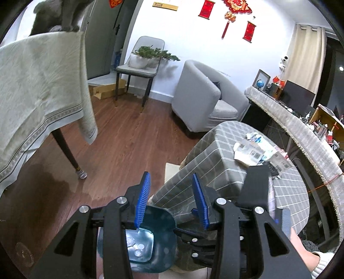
(1) Estimate the distance between the camera and the spot at pixel (160,147).
(A) 28.6 cm
(B) 54.7 cm
(C) 104.6 cm
(D) 15.0 cm
Solution: C
(2) how far away is the plant at (141,66) from the camera in this shot
(A) 119.3 cm
(B) 250.5 cm
Solution: A
(3) what's the real distance the spot at pixel (255,134) to the bin at (150,235)
(A) 37.3 cm
(B) 12.9 cm
(C) 21.9 cm
(D) 63.4 cm
Solution: D
(4) Which is at less depth: the grey checked cloth at (225,137) or the grey armchair at (206,101)?
(A) the grey armchair
(B) the grey checked cloth
Solution: B
(5) Which is closest to the camera between the bin at (150,235) and the spot at pixel (104,109)?
(A) the bin at (150,235)
(B) the spot at pixel (104,109)
Solution: A
(6) Is the spot at pixel (77,154) nearer to the camera than the spot at pixel (255,134), or the other way round?
(A) the spot at pixel (255,134)
(B) the spot at pixel (77,154)
Solution: A
(7) how far away is the spot at pixel (214,60) from the camera in this shot
(A) 138.0 cm
(B) 303.0 cm
(C) 665.4 cm
(D) 1461.3 cm
Solution: A
(8) So how far away from us is the spot at pixel (281,143) in this picture?
(A) 177.4 cm
(B) 125.9 cm
Solution: B
